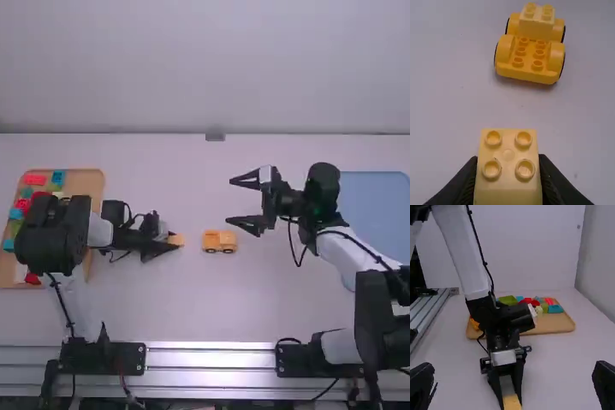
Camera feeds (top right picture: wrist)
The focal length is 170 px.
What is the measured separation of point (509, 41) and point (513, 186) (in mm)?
112

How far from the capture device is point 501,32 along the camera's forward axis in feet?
0.69

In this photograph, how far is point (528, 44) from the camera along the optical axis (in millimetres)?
157

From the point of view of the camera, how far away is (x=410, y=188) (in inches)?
3.62

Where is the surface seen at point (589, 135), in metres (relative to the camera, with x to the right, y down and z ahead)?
(0.056, 0.025, 0.123)

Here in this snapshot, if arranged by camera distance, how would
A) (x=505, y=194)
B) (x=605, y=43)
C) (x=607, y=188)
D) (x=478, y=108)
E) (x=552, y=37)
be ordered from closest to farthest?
(x=505, y=194) → (x=607, y=188) → (x=478, y=108) → (x=552, y=37) → (x=605, y=43)

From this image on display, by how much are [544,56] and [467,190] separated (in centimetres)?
11.8

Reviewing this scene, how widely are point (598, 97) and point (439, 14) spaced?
0.23m

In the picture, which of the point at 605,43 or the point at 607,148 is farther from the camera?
the point at 605,43

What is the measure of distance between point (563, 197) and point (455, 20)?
0.24 m

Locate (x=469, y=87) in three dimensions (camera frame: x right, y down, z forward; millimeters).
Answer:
(-38, -13, 145)

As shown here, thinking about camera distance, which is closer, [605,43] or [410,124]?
[410,124]

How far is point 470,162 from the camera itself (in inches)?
3.22

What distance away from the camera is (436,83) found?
0.15 metres

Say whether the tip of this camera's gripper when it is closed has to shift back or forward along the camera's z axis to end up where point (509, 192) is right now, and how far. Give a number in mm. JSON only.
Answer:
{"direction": "back", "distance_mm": 18}

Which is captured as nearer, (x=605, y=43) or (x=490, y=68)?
(x=490, y=68)

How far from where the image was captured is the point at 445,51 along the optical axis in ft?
0.58

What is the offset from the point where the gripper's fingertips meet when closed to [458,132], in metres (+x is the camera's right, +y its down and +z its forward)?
(-0.037, -0.014, 0.022)

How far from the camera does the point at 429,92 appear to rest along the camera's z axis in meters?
0.14

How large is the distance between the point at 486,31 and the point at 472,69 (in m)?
0.07

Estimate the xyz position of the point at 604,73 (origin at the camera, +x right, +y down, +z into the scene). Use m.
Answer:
(0.093, -0.029, 0.171)

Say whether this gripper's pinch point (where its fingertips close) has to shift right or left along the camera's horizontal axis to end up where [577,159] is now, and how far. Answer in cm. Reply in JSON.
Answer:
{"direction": "right", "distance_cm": 4.5}

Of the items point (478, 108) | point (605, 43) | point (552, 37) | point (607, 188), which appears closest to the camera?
point (607, 188)

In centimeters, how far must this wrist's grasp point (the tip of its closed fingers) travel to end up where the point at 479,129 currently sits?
3.7

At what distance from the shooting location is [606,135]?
12.4 cm

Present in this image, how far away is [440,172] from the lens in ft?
0.33
